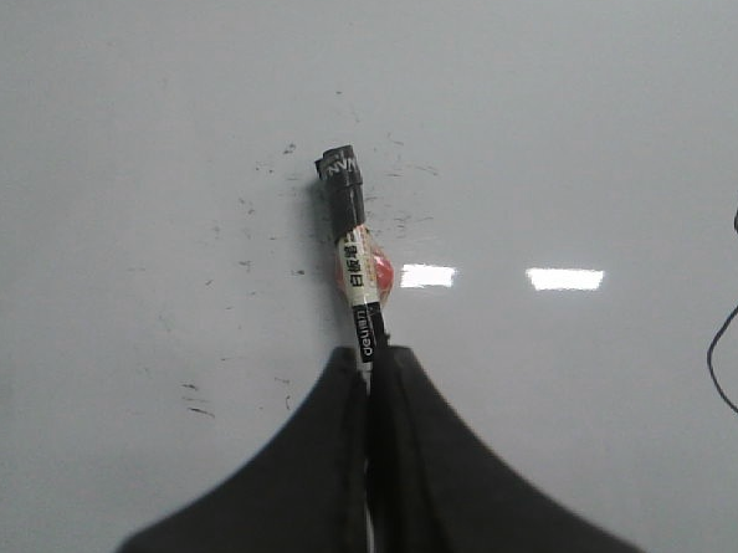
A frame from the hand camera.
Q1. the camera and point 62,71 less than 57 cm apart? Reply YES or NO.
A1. YES

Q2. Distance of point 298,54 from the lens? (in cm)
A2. 33.2 cm

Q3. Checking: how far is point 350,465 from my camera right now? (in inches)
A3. 3.2 in

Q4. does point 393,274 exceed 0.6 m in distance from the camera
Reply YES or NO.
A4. NO

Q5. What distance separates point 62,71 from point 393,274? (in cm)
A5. 21.0 cm

